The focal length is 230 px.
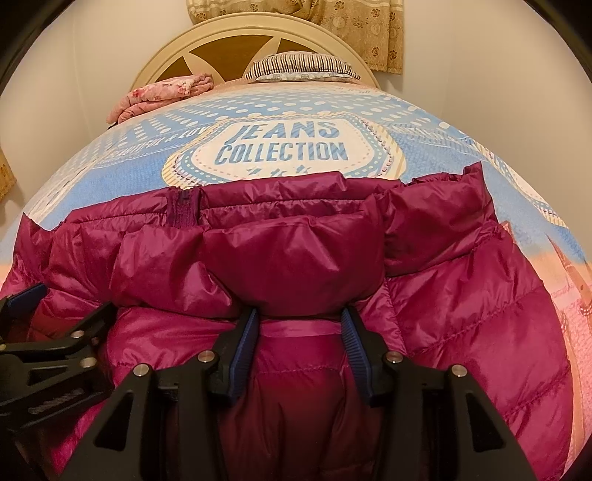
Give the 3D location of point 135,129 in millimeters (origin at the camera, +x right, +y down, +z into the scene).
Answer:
(-508, -393, 498)

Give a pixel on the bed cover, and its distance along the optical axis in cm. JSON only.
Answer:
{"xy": [147, 173], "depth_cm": 25.8}

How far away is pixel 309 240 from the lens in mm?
91

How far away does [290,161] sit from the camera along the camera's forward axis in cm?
25.2

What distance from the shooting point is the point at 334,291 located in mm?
99

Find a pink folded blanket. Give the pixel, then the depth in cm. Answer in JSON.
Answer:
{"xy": [162, 92], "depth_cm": 74.1}

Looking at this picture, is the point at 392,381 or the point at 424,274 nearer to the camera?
the point at 392,381

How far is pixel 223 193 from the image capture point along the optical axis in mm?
119

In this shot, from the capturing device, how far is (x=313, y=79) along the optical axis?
2.975 feet

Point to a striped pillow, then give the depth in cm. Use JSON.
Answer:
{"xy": [299, 64], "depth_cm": 90.3}

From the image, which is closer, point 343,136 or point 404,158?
point 404,158

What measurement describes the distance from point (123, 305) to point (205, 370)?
3.32 inches

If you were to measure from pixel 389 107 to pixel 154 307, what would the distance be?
0.68 m

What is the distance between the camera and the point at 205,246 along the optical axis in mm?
100

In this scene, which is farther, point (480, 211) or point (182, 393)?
point (480, 211)

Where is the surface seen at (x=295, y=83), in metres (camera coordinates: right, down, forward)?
(-0.010, -0.809, 0.852)

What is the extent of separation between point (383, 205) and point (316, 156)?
0.610ft

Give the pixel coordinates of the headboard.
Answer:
[166,51]

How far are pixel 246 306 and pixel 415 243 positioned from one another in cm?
8.8

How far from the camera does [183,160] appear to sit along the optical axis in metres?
0.27

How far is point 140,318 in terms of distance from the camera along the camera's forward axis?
9.7 cm

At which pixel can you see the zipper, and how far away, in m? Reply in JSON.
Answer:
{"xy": [183, 207], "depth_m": 0.123}
